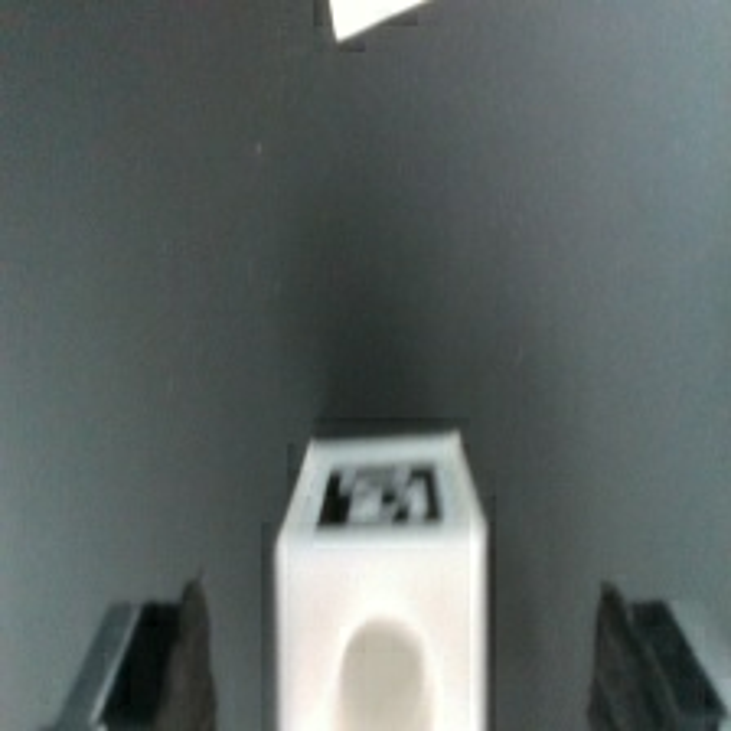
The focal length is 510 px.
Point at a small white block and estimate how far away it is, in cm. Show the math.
Position in the image: (383, 543)
Opposite edges: (275, 582), (484, 582)
Size in the image = 484 − 275 = 209 px
Actual size ≈ 3.2 cm
Distance = focal length × actual size / size in the image = 510 × 3.2 / 209 = 7.8 cm
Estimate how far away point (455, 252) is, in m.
0.102
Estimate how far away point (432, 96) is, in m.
0.100
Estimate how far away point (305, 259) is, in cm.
10.4
